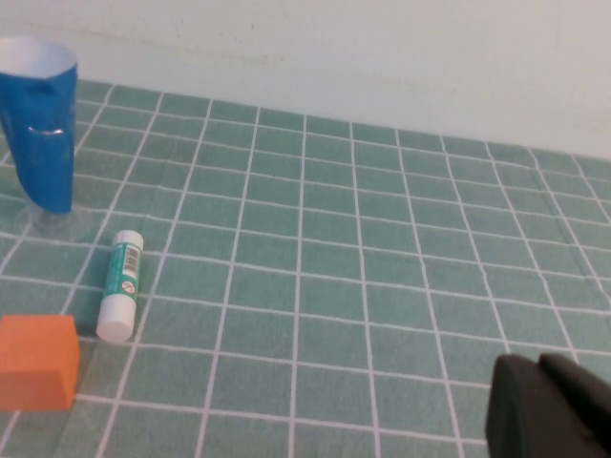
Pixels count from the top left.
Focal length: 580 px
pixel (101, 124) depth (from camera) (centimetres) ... 49.6
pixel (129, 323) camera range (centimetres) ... 32.7
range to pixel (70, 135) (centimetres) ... 35.2
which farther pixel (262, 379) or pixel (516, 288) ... pixel (516, 288)
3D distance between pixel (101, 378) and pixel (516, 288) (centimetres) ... 29.3
